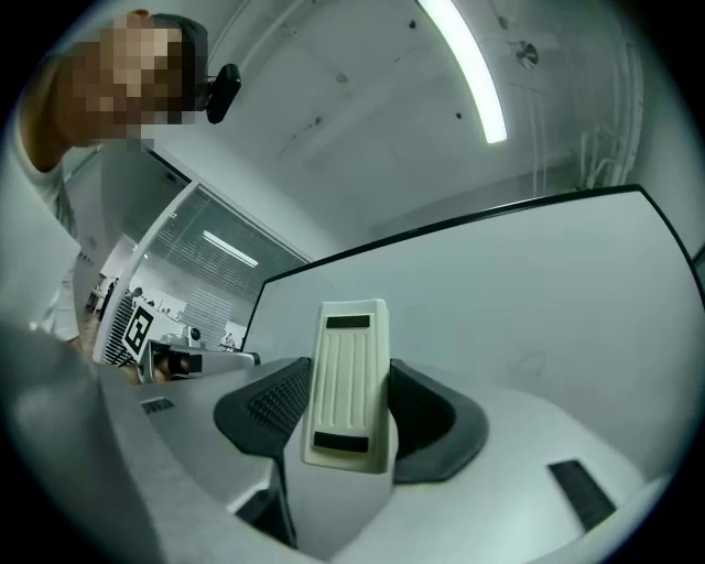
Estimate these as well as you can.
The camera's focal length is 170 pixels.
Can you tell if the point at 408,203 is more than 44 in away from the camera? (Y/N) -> Y.
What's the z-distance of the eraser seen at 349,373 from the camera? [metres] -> 0.092 m.
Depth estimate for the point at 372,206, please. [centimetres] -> 242.7 cm.
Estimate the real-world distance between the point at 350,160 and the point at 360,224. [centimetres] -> 100.0 cm.
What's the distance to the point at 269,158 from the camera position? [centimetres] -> 147.3 cm.
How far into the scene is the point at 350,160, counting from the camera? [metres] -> 1.861 m.
